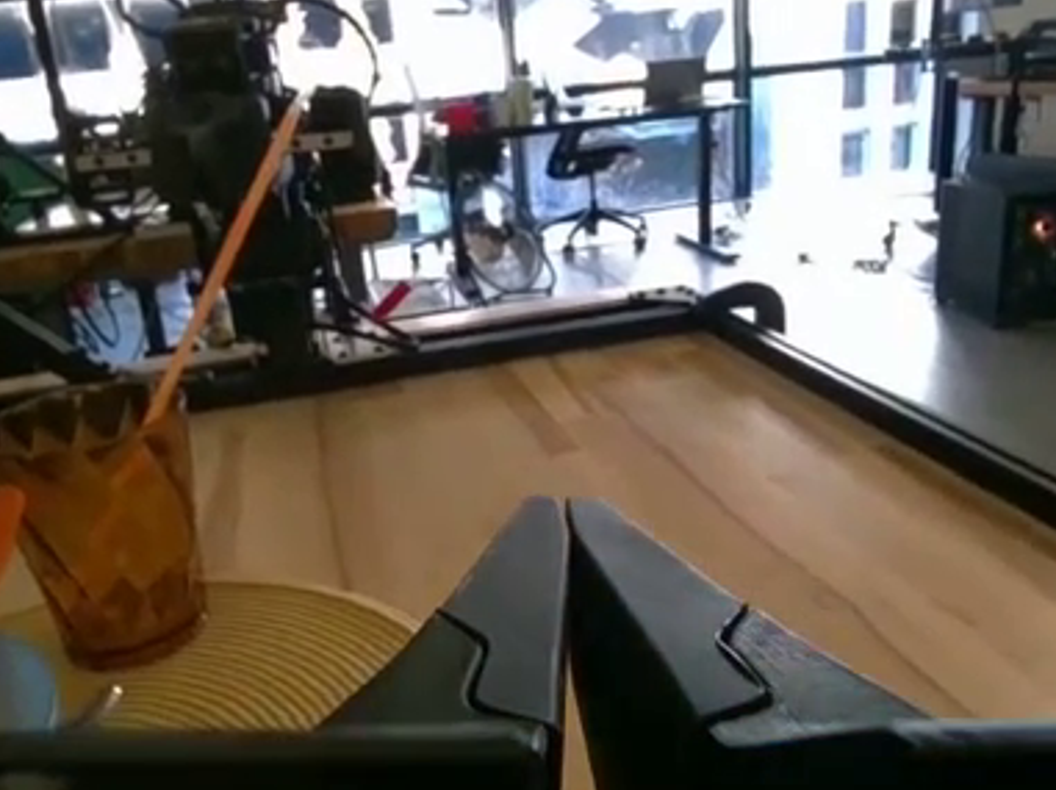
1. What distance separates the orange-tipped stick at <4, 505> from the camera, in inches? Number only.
13.0
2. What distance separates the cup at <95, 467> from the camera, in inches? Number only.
14.4
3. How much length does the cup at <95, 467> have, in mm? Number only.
132
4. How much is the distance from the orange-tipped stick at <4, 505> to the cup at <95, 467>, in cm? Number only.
4.3
